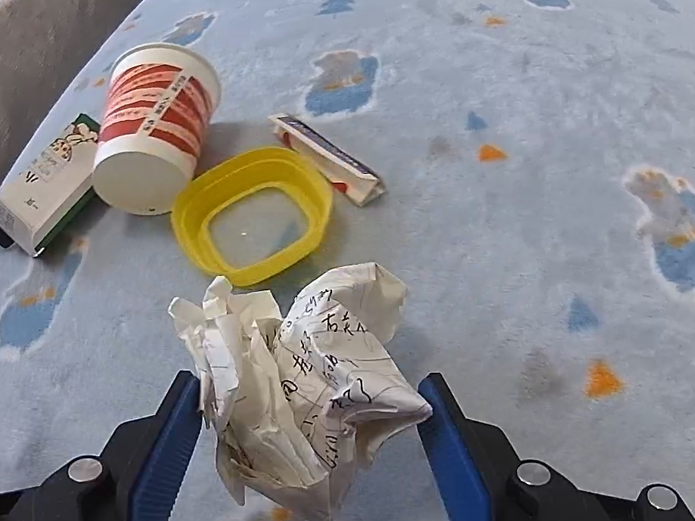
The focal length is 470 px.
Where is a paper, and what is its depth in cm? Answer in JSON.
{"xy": [302, 394], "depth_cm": 10.9}
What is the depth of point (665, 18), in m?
0.304
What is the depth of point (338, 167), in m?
0.225
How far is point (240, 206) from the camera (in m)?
0.240
